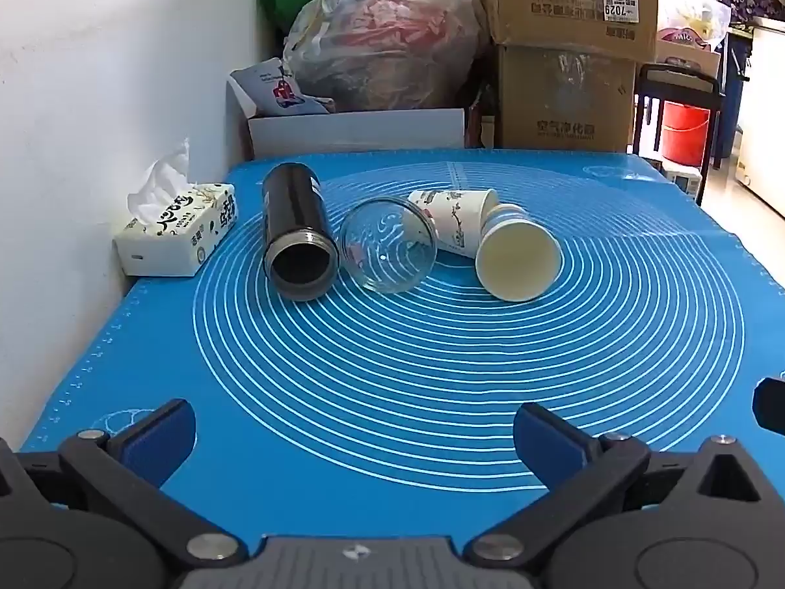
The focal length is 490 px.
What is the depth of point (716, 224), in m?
0.492
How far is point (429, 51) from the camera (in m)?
0.753
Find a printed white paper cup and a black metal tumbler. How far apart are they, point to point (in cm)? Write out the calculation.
Printed white paper cup: pixel (518, 256), depth: about 38.1 cm
Black metal tumbler: pixel (300, 256), depth: about 41.4 cm
Offset in the image plane: about 17.9 cm
Depth offset = 41.4 - 38.1 = 3.3 cm
Total distance = sqrt(offset in the image plane^2 + depth offset^2) = sqrt(17.9^2 + 3.3^2) = 18.2 cm
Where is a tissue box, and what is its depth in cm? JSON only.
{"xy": [196, 221], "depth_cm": 47.0}
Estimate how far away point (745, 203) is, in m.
1.621
